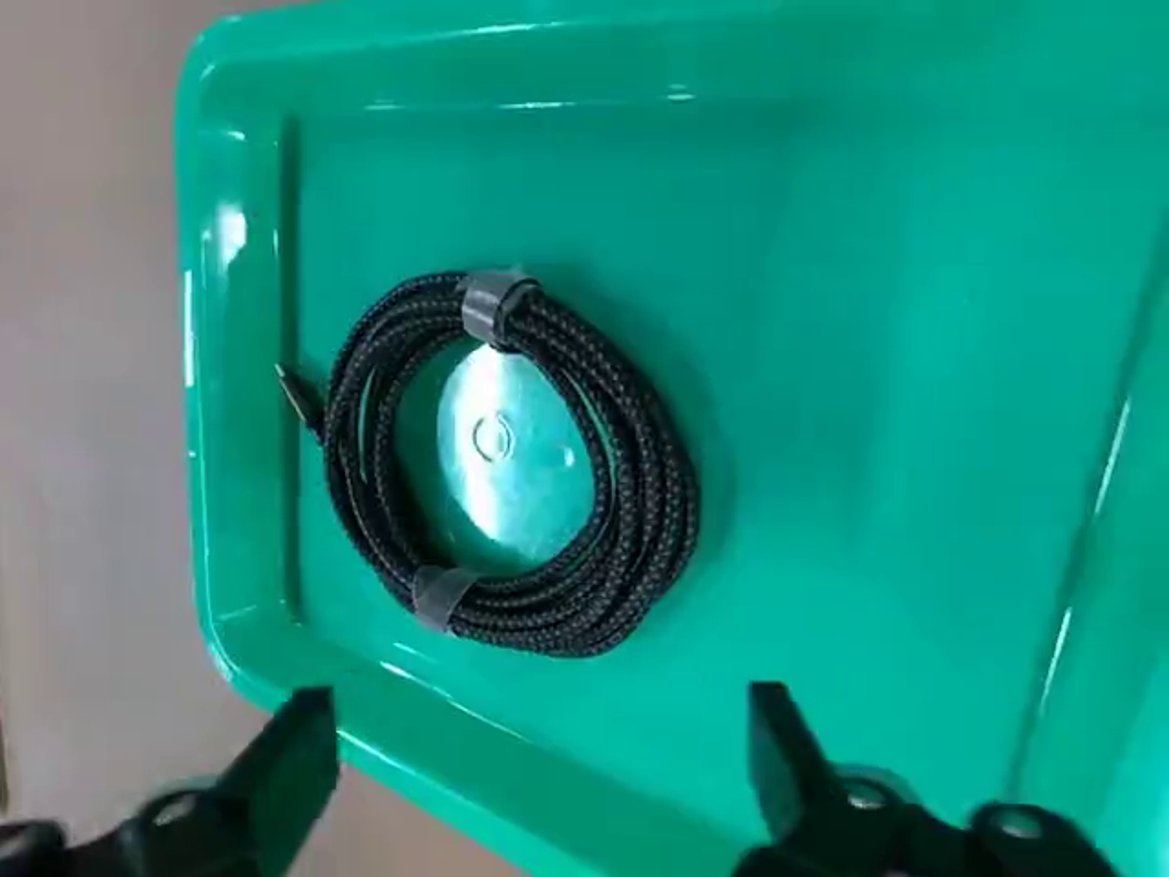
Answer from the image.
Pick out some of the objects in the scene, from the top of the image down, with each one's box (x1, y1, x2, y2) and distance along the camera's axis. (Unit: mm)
1. green plastic tray: [177, 0, 1169, 875]; 174 mm
2. black braided cable: [290, 272, 700, 658]; 206 mm

